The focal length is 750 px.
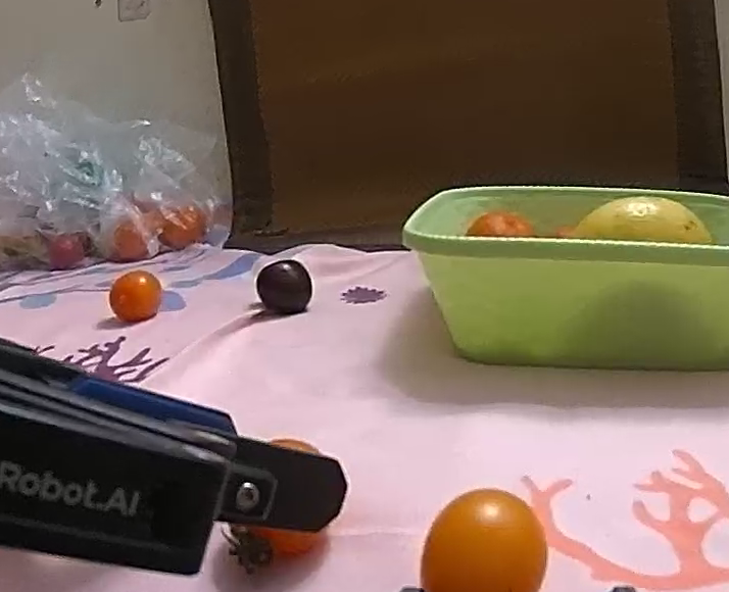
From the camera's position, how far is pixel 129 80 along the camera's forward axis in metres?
0.64

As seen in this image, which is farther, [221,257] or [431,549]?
[221,257]

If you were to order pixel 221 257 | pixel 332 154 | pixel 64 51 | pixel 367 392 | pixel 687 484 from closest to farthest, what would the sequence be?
pixel 687 484 → pixel 367 392 → pixel 221 257 → pixel 332 154 → pixel 64 51

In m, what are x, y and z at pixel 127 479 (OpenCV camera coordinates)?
(-0.037, 0.027, 0.111)

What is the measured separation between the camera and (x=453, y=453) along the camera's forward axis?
231mm

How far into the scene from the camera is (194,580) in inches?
7.25

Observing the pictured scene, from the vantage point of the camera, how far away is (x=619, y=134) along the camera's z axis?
523 mm

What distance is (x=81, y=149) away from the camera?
620 millimetres

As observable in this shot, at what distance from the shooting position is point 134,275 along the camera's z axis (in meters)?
0.40

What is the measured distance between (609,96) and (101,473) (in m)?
0.49

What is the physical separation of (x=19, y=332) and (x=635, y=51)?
0.44 m

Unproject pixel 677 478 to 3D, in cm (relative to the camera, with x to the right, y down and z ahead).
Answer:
(9.0, 5.2, 20.2)

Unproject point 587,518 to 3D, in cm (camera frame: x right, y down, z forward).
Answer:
(5.9, 5.9, 19.1)

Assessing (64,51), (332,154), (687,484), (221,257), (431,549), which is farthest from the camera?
(64,51)

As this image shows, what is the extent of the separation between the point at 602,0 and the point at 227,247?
1.092ft

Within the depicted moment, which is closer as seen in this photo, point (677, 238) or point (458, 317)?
point (677, 238)

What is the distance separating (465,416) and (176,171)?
443mm

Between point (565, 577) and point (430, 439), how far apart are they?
3.15 inches

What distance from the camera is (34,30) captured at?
65.3 centimetres

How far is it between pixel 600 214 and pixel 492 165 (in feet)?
0.90

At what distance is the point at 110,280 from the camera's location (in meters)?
0.51

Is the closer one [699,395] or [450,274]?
[699,395]

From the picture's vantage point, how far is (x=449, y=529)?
13.6 cm
